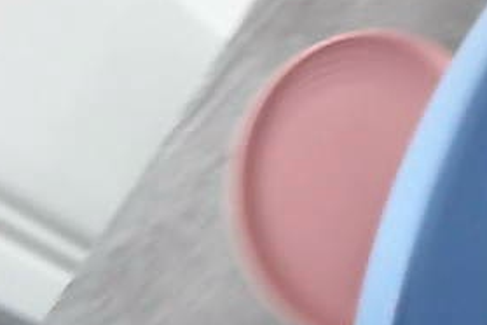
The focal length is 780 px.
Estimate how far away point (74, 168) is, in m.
1.57
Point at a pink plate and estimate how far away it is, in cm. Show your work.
Position in the image: (327, 130)
Endpoints: (269, 301), (368, 30)
Span in pixels = √((368 − 269)² + (301 − 30)²) = 289 px
True span ≈ 17.4 cm
Depth = focal length × true span / span in pixels = 780 × 17.4 / 289 = 47.0 cm
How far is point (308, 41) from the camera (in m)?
0.85
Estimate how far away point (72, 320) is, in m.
0.85
